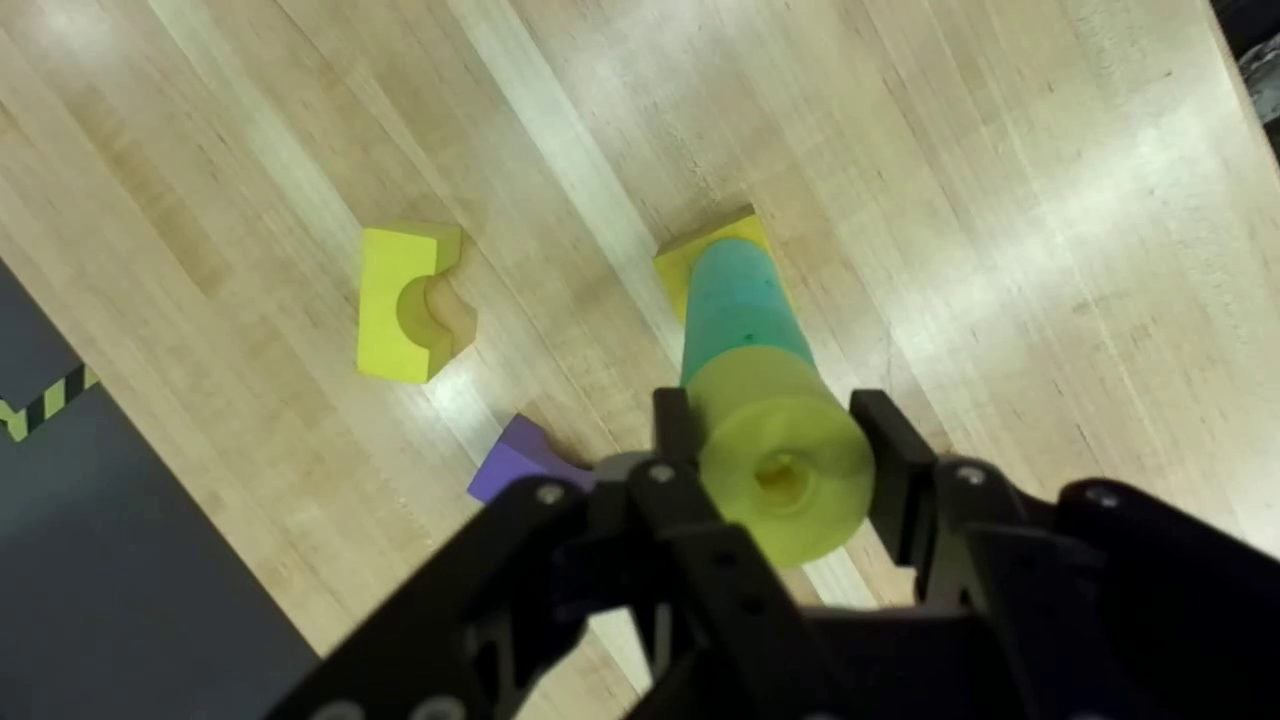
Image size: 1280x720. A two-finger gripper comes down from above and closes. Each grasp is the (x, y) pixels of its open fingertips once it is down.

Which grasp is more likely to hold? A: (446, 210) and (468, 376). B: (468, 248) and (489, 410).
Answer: A

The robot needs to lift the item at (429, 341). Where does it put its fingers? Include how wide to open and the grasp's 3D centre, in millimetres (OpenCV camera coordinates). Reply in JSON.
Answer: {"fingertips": [[355, 265], [467, 298]], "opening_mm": 63, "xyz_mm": [-122, -41, 388]}

